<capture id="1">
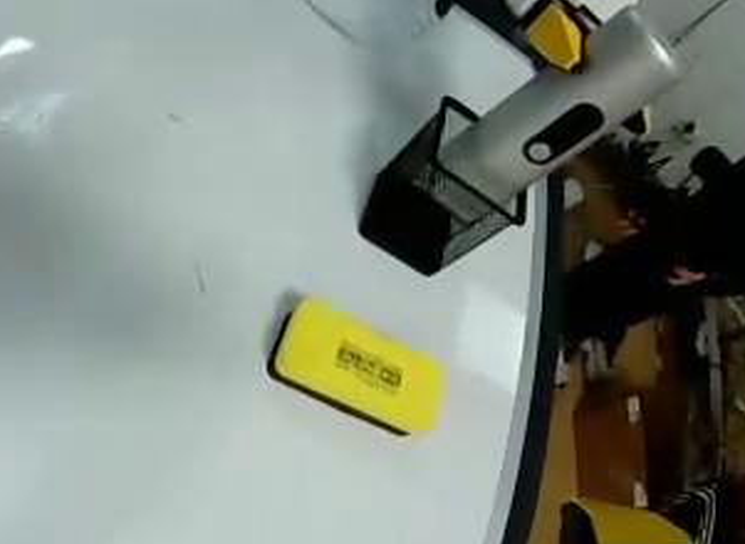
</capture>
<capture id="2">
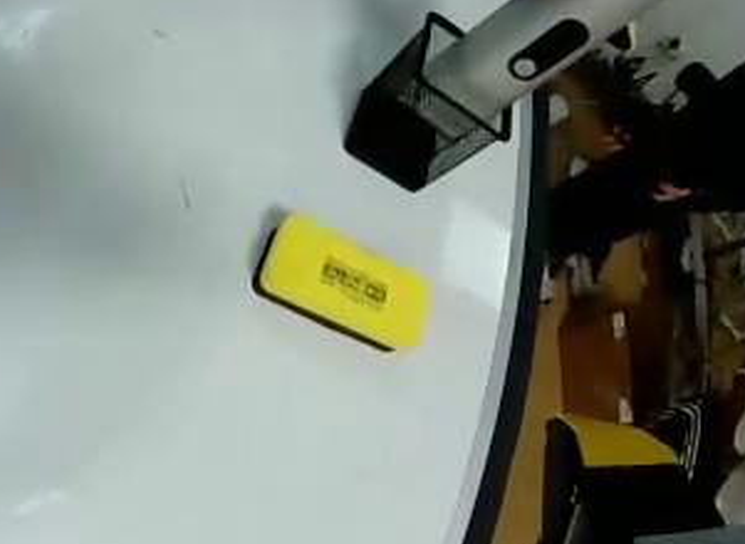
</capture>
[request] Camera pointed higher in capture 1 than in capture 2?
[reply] yes
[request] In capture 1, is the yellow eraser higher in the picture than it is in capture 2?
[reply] no
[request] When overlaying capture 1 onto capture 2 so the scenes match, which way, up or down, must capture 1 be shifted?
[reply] up
